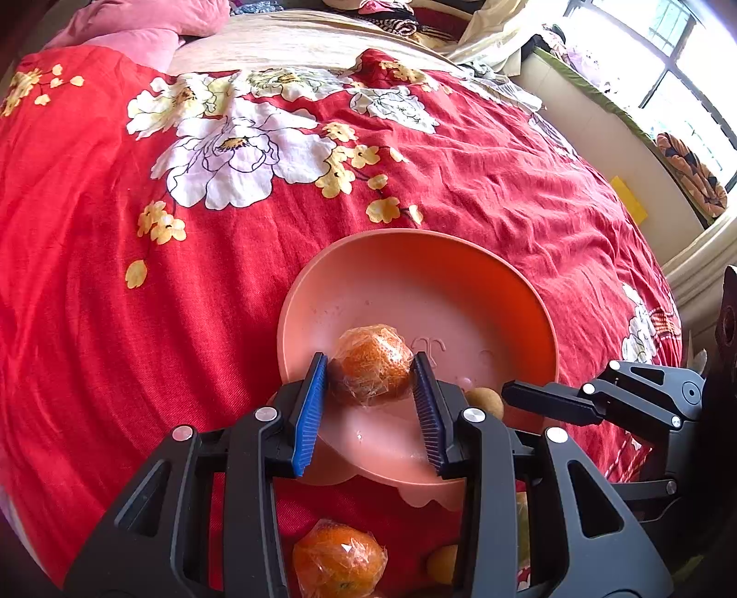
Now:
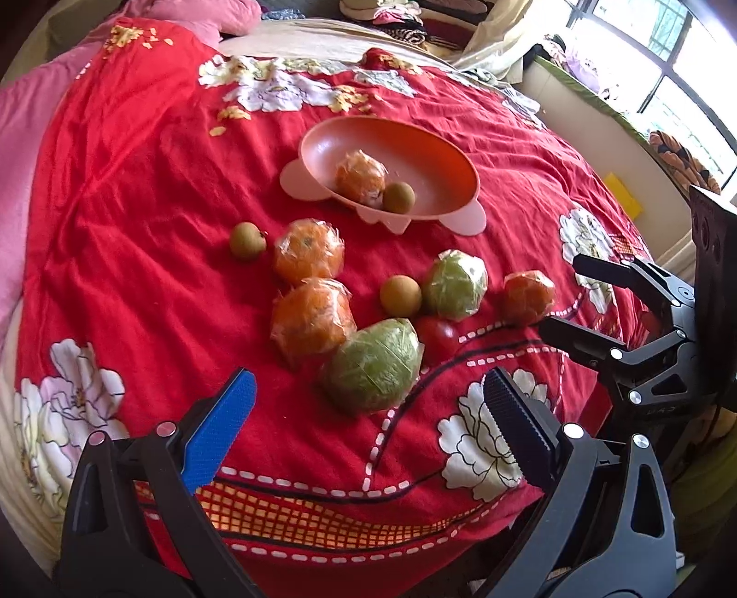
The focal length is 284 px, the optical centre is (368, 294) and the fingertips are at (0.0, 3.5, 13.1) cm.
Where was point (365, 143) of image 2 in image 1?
[389, 285]
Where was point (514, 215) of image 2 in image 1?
[584, 376]
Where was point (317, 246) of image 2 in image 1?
[357, 588]
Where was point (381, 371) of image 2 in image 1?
out of view
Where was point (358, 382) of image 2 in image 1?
out of view
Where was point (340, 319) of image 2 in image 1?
out of view
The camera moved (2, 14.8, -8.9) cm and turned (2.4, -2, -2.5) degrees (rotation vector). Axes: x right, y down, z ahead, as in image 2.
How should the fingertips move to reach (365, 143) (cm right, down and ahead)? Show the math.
Same point in image 1: (389, 285)
Lens distortion: too large to triangulate
Depth by eye ~ 24.4 cm
Right of the camera ~ -0.3 cm
Down from the camera ~ -14.4 cm
From the fingertips = (right, down, depth) - fingertips = (-0.3, -14.4, 24.4) - (0.0, 3.5, 13.1) = (-0.3, -17.9, 11.3) cm
Would the fingertips close on that exact spot? no
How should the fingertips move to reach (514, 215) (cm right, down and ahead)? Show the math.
Same point in image 1: (584, 376)
Lens distortion: too large to triangulate
Depth by eye ~ 23.6 cm
Right of the camera ~ 13.9 cm
Down from the camera ~ -7.5 cm
From the fingertips = (right, down, depth) - fingertips = (13.9, -7.5, 23.6) - (0.0, 3.5, 13.1) = (13.9, -11.0, 10.5) cm
Would the fingertips close on that exact spot? no
